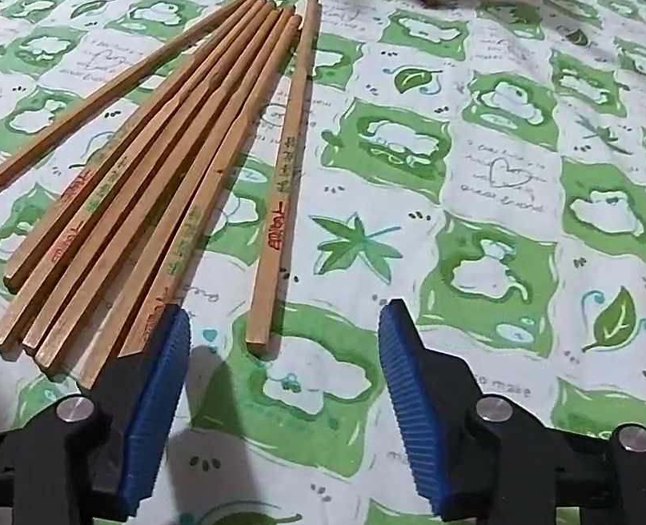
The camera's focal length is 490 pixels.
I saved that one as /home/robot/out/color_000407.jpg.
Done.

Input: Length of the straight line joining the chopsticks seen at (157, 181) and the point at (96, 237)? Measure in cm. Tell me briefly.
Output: roughly 2.9cm
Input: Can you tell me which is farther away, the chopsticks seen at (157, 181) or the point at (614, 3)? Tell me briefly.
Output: The point at (614, 3) is farther.
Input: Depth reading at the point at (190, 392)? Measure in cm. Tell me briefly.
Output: The depth is 12.4cm.
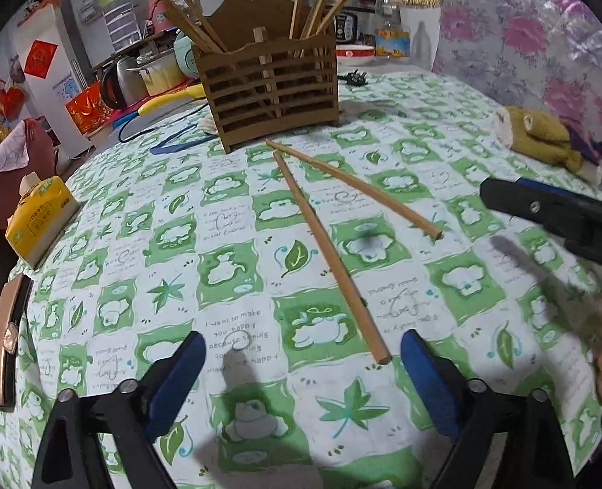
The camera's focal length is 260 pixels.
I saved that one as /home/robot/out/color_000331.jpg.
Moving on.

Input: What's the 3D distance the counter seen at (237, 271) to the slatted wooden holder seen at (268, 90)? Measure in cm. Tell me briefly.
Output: roughly 19.6cm
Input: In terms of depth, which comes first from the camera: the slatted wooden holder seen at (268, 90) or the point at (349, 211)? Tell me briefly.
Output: It's the point at (349, 211).
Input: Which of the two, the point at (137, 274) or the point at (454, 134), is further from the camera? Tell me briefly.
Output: The point at (454, 134).
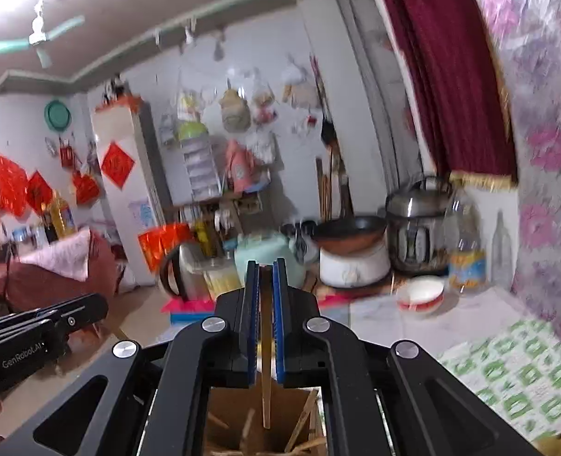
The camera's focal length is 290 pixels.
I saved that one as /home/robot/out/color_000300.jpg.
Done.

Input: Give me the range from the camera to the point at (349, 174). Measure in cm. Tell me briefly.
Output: Close to 214.8cm.
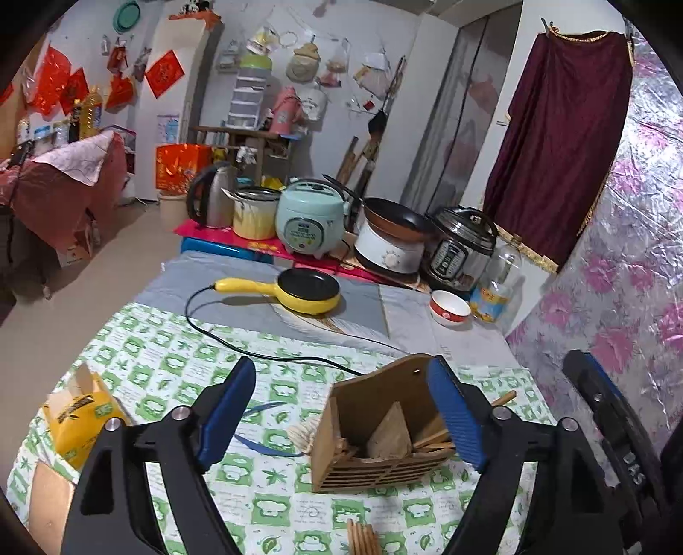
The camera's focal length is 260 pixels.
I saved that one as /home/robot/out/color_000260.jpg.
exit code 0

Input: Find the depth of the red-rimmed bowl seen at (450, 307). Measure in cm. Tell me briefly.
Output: The red-rimmed bowl seen at (450, 307) sits about 66.5cm away.
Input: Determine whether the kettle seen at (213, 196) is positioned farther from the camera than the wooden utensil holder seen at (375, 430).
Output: yep
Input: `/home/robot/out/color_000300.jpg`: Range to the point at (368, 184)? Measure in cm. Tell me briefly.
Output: The depth is 214.6cm.
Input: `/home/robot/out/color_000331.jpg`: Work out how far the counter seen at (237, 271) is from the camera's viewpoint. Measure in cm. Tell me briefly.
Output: Maybe 15.7cm.
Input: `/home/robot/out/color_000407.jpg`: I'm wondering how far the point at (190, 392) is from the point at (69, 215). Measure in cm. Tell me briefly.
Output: Around 7.5cm, point to point.
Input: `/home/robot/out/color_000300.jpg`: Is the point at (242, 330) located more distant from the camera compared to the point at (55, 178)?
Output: nope
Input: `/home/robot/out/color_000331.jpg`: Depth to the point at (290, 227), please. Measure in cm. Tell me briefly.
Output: I'd say 17.7cm.
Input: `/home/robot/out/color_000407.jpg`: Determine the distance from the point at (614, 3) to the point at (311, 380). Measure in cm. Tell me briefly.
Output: Looks like 35.2cm.
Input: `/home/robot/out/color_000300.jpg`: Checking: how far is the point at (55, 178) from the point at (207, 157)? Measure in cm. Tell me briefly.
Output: Looks like 169.8cm.
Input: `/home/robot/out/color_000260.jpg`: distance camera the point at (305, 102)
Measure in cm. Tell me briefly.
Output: I'd estimate 166.0cm.
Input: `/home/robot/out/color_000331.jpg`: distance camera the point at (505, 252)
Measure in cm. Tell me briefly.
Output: It's 13.9cm away.
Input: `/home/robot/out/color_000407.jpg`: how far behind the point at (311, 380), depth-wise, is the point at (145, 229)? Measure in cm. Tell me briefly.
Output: About 2.2cm further away.
